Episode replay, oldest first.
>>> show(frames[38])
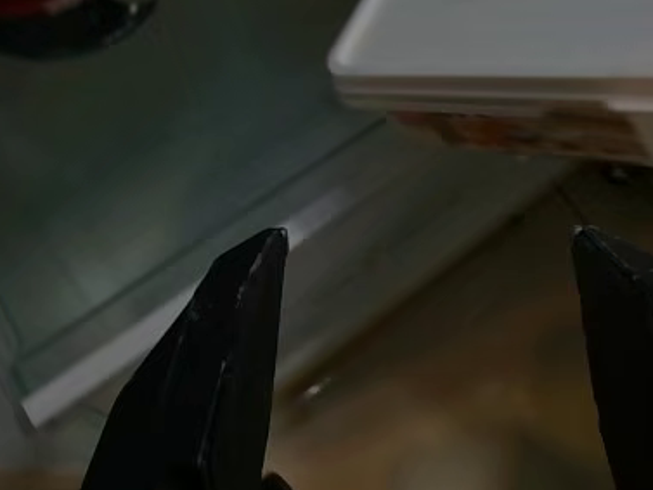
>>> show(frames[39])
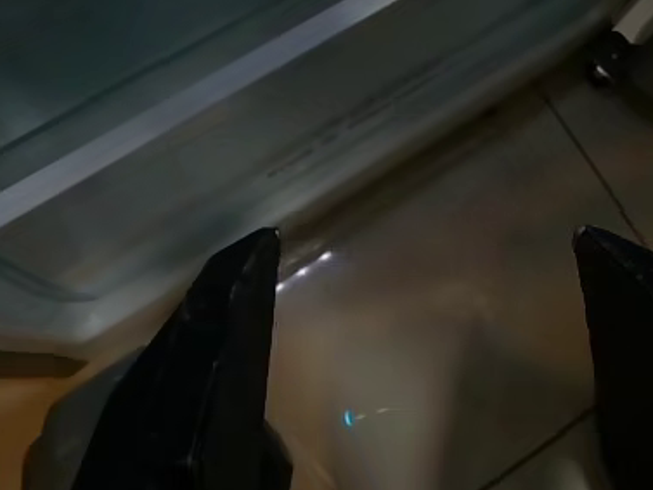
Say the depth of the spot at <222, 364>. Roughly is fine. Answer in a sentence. The z-distance from the camera to the spot at <222, 364> is 8 centimetres.
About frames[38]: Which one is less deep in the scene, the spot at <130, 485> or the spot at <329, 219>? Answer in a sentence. When the spot at <130, 485> and the spot at <329, 219> are compared by distance to the camera, the closer is the spot at <130, 485>.
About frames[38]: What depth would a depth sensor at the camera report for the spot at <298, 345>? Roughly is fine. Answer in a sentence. The z-distance from the camera to the spot at <298, 345> is 67 centimetres.
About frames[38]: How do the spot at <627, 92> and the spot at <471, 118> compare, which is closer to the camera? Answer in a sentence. Looking at the spot at <627, 92> and the spot at <471, 118>, the camera sits closer to the spot at <627, 92>.
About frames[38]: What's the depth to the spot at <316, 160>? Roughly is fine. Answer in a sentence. The spot at <316, 160> has a depth from the camera of 41 centimetres.
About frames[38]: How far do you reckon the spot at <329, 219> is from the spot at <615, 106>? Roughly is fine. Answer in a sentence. The vector from the spot at <329, 219> to the spot at <615, 106> has a length of 21 centimetres.
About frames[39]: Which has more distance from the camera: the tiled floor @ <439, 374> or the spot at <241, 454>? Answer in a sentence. Between the spot at <241, 454> and the tiled floor @ <439, 374>, the one lying at greater depth is the tiled floor @ <439, 374>.
